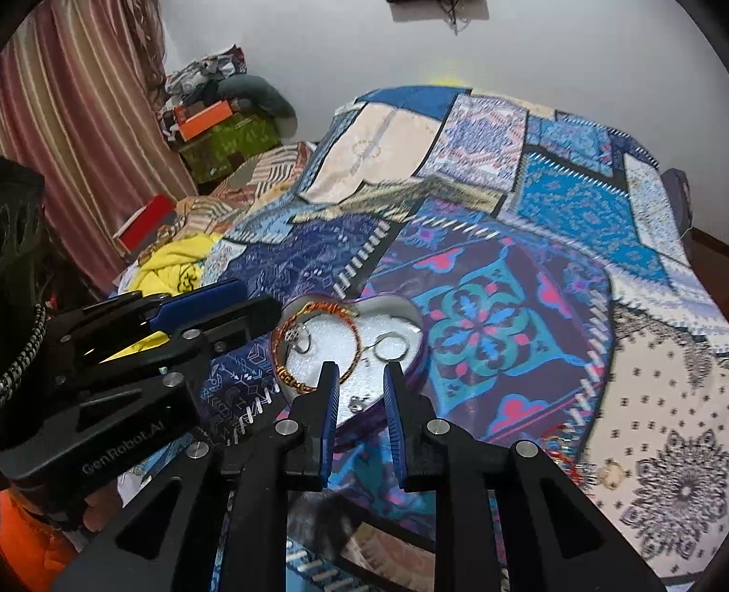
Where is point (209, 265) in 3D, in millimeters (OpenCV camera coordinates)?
(-218, -43, 368)

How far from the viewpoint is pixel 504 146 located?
441mm

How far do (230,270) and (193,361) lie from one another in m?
0.264

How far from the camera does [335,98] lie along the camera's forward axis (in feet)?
4.142

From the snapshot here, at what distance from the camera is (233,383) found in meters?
0.205

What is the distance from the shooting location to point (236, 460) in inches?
2.59

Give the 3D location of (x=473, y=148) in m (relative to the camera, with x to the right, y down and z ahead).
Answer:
(0.199, -0.269, 0.454)

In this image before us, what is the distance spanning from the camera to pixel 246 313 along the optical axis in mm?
128

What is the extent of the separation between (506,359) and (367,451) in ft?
0.338

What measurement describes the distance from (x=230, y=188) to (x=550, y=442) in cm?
112.3

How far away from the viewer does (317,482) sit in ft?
0.211

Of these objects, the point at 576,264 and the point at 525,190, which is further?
the point at 525,190

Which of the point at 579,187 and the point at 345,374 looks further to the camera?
the point at 579,187

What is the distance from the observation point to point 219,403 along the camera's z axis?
0.646 feet

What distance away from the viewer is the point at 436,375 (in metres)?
0.179

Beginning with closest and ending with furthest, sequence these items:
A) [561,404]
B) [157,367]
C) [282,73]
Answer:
[157,367] → [561,404] → [282,73]

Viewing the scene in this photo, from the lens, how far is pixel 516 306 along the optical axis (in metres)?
0.181

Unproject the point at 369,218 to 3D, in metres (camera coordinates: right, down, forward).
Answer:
(0.005, -0.074, 0.273)

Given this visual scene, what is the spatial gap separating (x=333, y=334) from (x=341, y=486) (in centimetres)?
9.6

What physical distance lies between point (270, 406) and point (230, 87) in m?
1.570

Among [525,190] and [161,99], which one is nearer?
[525,190]

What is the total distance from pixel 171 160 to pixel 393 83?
1.313m

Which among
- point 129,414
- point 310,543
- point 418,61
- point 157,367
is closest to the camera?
point 129,414
